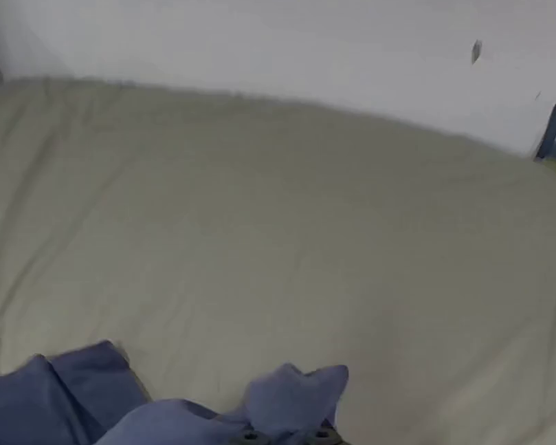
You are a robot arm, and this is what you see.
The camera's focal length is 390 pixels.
Looking through the camera, the point at (2, 34) is about 111.8 centimeters away.
A straight line from the point at (231, 242) to the point at (152, 135) would be 35.6 centimeters long.
Of the point at (231, 242) and the point at (99, 18), the lower depth value goes to the point at (231, 242).
The distance between the lens and the point at (129, 188) is 59.1 centimeters.
Behind the point at (383, 213), at a greater camera distance, sits the point at (152, 135), by 17.2 centimeters.
